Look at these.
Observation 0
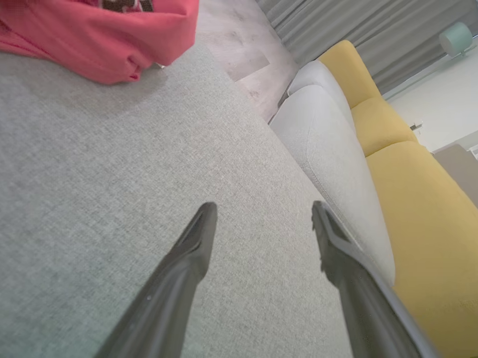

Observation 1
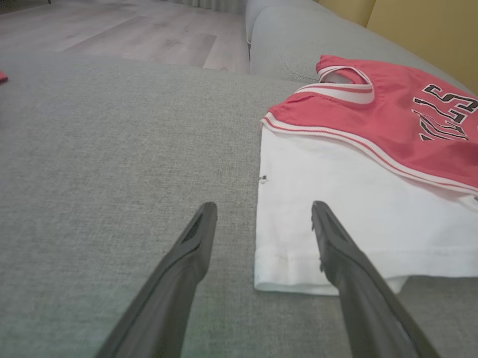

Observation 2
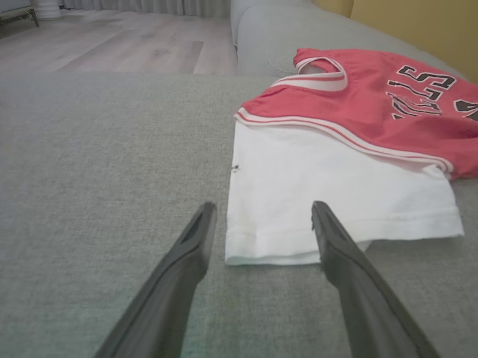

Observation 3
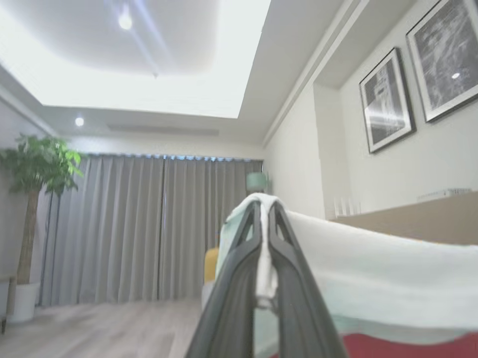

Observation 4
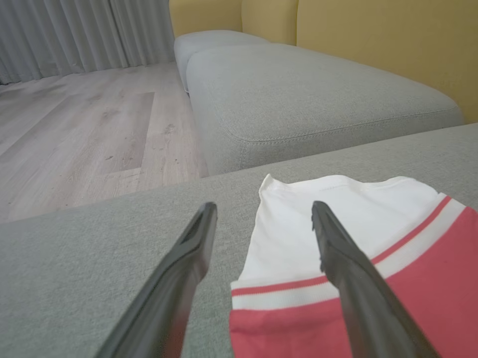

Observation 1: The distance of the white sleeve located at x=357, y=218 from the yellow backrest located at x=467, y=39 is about 93.2 cm.
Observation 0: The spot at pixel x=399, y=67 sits 296.9 cm from the camera.
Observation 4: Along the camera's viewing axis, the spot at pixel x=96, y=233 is 21.0 cm out.
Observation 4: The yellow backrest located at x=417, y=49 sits 61.8 cm from the camera.
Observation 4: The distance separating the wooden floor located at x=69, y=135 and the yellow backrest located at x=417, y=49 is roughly 163.9 cm.
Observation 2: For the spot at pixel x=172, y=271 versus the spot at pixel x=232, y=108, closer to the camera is the spot at pixel x=172, y=271.
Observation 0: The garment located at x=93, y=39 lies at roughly 14.1 cm from the camera.
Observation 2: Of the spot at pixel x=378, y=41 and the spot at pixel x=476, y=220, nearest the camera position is the spot at pixel x=476, y=220.
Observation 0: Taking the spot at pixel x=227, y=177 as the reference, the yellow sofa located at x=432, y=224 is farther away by 60.8 cm.
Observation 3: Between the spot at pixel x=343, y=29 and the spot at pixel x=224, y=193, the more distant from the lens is the spot at pixel x=224, y=193.
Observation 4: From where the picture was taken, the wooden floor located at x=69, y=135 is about 143.0 cm away.
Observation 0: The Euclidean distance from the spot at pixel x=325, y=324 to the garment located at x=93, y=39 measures 28.2 cm.
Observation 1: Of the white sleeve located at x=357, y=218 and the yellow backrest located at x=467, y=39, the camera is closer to the white sleeve.
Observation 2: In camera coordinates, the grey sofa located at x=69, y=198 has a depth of 14.4 cm.
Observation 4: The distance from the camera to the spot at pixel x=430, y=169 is 22.4 cm.
